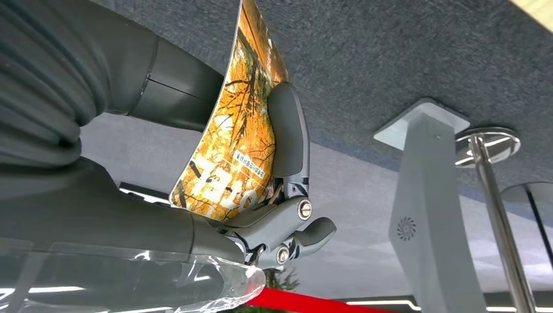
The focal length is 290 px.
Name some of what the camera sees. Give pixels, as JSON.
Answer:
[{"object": "orange-yellow printed card", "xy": [235, 130]}]

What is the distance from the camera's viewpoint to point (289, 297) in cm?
83.3
